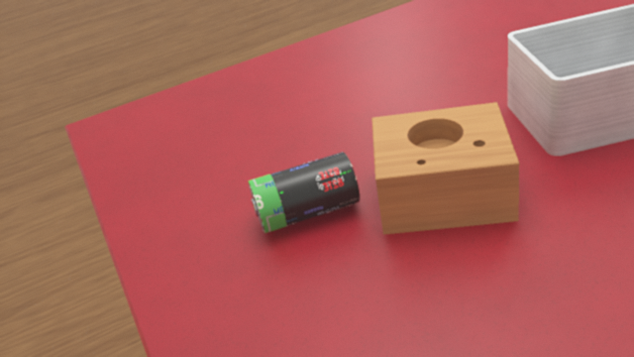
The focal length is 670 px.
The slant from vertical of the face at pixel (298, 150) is 90°.
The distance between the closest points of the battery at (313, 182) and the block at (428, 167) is 1.1 cm.
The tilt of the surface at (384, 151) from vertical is 90°.
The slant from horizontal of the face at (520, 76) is 90°.
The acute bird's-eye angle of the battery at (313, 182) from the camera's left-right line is 17°.
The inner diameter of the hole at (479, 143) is 0.7 cm.
